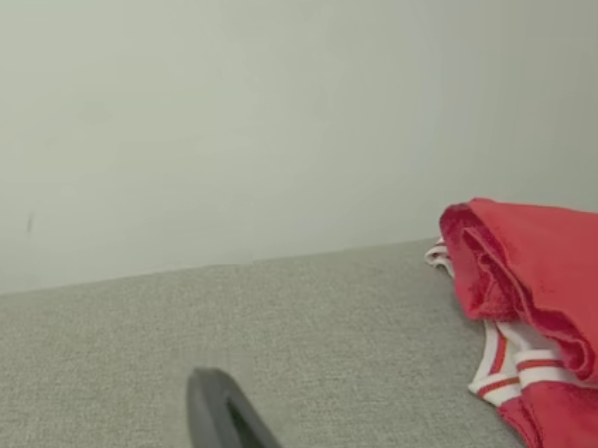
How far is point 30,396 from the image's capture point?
0.302m

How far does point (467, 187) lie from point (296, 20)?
0.187 m

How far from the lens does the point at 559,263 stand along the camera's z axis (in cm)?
33.8

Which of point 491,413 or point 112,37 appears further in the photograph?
point 112,37

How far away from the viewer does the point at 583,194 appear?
2.096ft

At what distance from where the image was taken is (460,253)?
390mm

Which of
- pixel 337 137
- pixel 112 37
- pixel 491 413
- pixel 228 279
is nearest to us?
pixel 491 413

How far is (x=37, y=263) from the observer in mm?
582

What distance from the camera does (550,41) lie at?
0.598 metres

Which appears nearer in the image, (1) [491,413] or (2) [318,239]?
(1) [491,413]

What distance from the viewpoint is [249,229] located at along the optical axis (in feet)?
1.983

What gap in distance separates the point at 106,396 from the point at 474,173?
0.397 meters

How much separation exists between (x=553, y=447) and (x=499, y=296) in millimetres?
90

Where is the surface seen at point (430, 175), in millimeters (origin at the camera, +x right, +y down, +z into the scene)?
(95, -34, 614)

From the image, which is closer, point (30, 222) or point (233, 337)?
point (233, 337)

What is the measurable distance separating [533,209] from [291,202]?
0.769 feet

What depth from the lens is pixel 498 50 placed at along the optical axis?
592mm

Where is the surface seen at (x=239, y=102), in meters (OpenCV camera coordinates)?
(-0.047, -0.092, 0.572)

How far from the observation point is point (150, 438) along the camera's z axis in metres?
0.271

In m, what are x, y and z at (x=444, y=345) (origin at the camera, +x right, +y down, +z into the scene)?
(0.063, 0.055, 0.340)

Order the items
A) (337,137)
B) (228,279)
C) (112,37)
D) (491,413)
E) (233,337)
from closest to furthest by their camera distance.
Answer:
(491,413)
(233,337)
(228,279)
(112,37)
(337,137)

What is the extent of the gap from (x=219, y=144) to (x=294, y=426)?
0.336 m

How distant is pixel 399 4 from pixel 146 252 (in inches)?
10.00
